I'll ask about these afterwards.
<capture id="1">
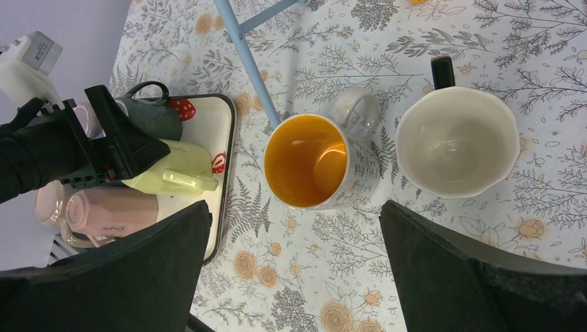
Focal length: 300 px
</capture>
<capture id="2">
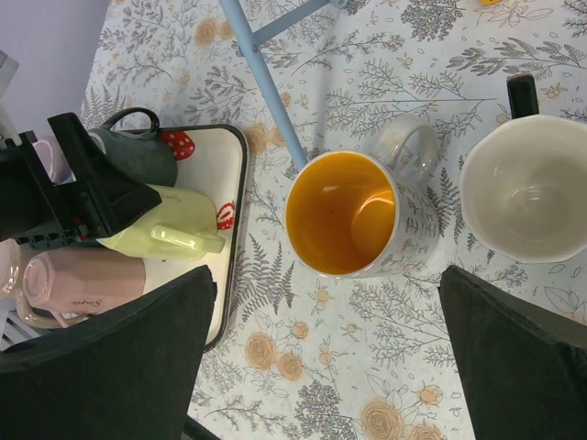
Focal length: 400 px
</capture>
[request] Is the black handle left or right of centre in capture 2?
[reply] right
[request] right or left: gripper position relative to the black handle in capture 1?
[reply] left
